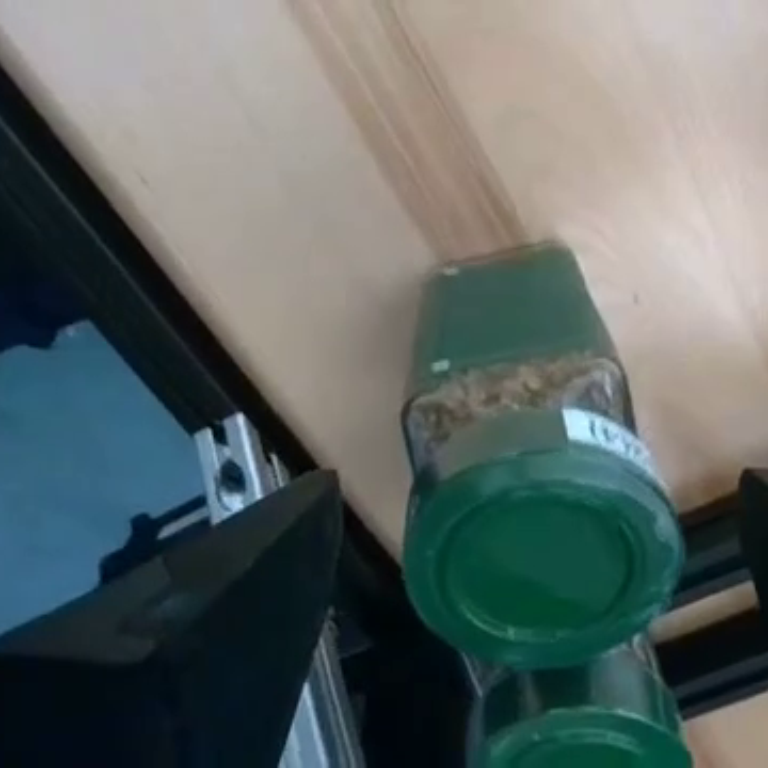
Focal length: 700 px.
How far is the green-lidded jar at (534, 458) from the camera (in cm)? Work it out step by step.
Physical size ≈ 3.8 cm
Endpoints: (412, 488), (634, 435)
Size in pixels = √((634 − 412)² + (488 − 435)²) = 228 px
Distance from the camera = focal length × physical size ÷ size in pixels = 700 × 3.8 ÷ 228 = 11.7 cm
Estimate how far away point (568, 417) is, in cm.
11.3
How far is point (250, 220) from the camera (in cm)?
19.1
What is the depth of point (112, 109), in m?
0.177
